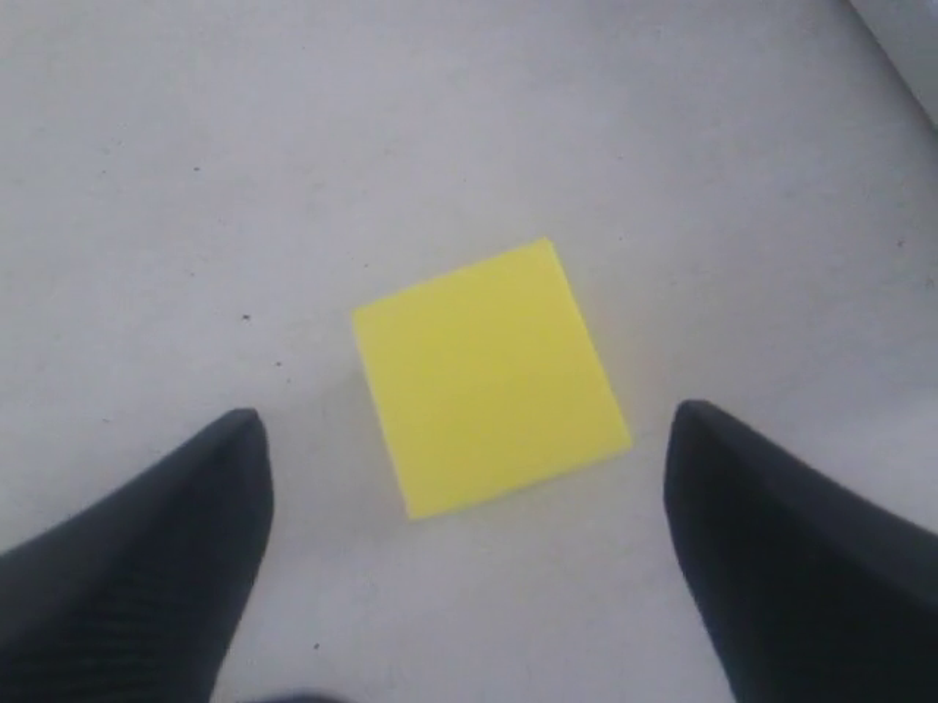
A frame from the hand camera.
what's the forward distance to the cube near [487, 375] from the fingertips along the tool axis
Roughly 2.6 in ahead of the tips.
